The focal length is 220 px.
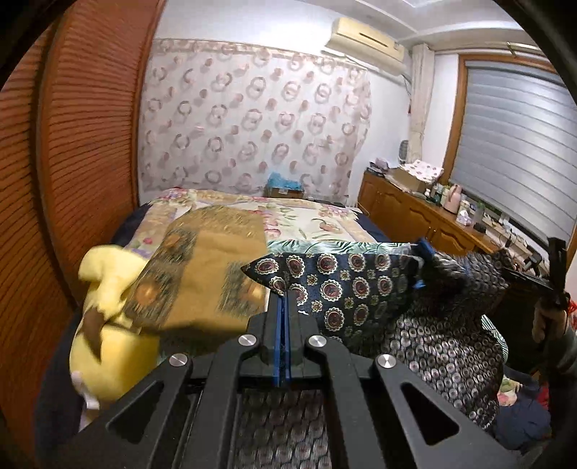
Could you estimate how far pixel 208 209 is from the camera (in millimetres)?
420

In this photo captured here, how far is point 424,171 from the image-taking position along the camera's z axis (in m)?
1.668

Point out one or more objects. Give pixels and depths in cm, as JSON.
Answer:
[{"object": "mustard patterned cloth", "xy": [213, 267], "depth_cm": 29.5}, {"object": "yellow plush toy", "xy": [108, 325], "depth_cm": 28.3}]

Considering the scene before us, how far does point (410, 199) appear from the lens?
5.247 feet

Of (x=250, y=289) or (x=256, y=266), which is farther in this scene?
(x=250, y=289)

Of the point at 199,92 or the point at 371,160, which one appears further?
the point at 371,160

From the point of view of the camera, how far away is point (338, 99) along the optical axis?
174.3 cm

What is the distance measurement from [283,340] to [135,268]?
1.452 feet

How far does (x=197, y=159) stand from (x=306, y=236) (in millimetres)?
1330

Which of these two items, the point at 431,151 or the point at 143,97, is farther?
the point at 431,151

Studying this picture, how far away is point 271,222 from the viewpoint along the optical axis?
3.921ft

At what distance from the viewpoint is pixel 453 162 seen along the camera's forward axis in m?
1.498

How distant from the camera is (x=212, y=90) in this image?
151.6 centimetres

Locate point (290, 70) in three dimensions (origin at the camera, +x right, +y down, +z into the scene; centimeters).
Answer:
(6.3, -154.5, 154.9)

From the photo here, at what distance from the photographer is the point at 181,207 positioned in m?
1.068

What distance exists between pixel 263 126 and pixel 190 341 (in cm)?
194.3

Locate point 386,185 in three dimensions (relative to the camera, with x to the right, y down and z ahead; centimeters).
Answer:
(97.0, -55.1, 187.9)

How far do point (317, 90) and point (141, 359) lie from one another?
2202 millimetres
